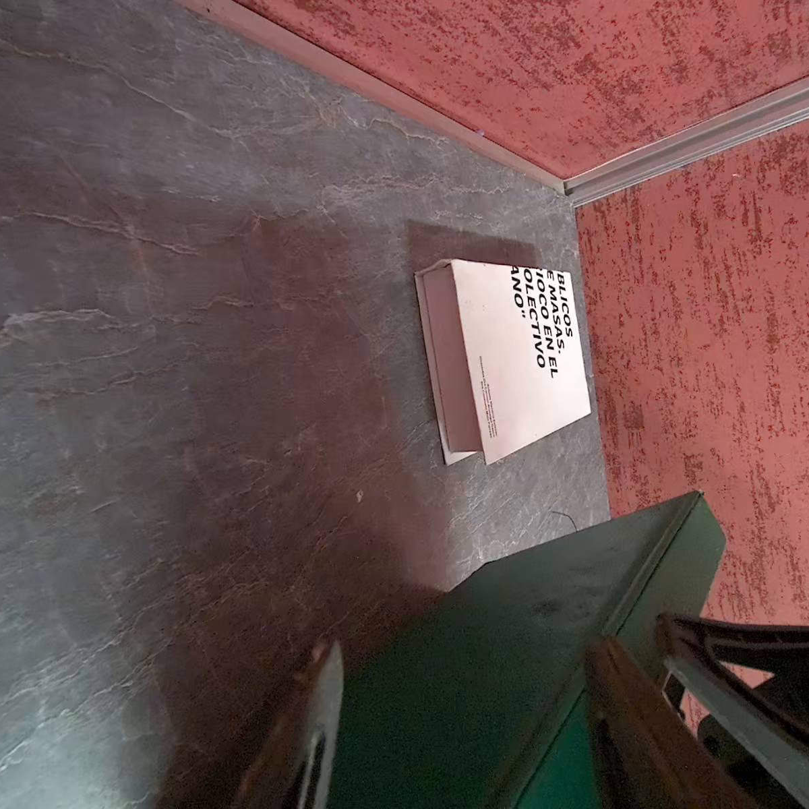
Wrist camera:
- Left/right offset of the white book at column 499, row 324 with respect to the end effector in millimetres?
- 34 mm to the right, more or less.
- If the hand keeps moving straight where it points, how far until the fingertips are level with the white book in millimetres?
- The white book is 323 mm ahead.
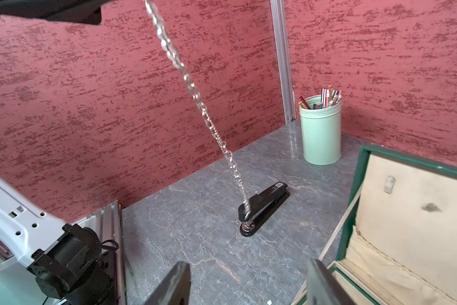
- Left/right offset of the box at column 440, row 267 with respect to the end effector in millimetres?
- 214 mm to the right, more or less.
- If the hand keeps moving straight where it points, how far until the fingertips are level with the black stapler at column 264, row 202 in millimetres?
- The black stapler at column 264, row 202 is 312 mm ahead.
